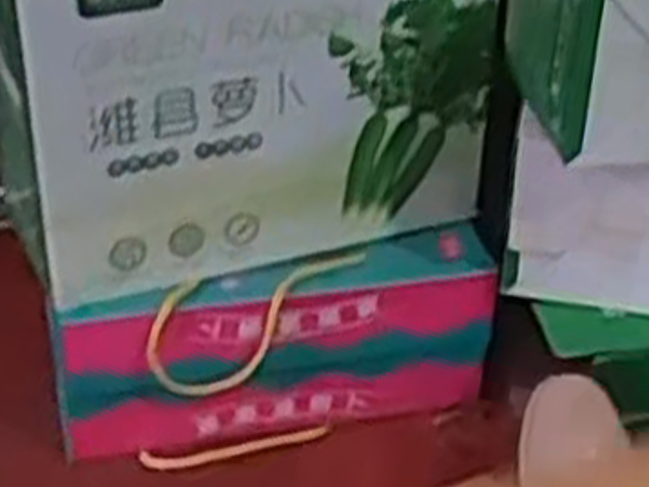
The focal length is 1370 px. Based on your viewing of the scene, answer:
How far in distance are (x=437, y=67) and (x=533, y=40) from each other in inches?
3.44

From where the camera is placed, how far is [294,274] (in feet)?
3.404

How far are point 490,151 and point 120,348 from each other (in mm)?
326

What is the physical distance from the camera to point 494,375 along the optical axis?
1084mm

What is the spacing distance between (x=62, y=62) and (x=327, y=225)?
25.3 centimetres

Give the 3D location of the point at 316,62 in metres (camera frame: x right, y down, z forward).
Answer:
(-0.005, -0.130, 0.997)

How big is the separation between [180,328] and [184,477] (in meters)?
0.126

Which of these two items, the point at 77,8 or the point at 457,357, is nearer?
the point at 77,8

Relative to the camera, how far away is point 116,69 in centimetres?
92.4

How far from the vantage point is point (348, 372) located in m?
1.078

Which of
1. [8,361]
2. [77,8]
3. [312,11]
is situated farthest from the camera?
[8,361]

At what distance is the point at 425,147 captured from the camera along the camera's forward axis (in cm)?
106.2

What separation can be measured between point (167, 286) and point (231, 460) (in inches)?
6.38

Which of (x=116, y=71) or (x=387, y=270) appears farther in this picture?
(x=387, y=270)

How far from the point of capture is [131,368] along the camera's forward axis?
1026 mm

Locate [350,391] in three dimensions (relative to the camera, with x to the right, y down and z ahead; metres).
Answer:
(0.021, 0.118, 1.088)

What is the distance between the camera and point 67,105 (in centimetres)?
92.5

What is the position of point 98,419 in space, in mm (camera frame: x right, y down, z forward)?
(-172, 135, 1063)

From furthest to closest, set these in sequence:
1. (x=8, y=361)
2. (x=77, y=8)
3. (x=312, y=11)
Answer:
(x=8, y=361) → (x=312, y=11) → (x=77, y=8)

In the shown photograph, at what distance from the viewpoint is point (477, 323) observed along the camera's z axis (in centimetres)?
106.7

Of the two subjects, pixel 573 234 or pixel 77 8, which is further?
pixel 573 234

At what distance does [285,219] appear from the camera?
104.3 centimetres

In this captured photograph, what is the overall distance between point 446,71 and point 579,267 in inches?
7.00
